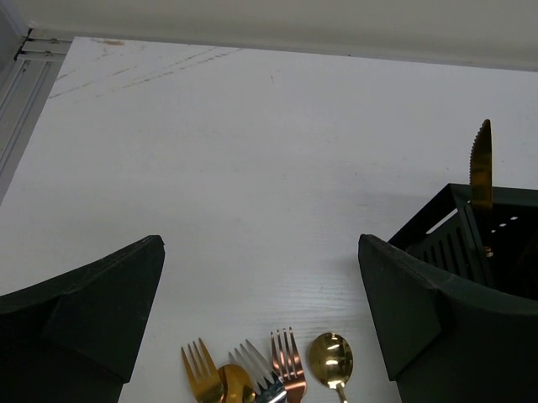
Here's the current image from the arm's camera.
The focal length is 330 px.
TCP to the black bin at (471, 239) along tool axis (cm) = 4
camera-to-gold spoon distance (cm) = 28
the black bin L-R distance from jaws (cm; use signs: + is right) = 14
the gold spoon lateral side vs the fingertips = right
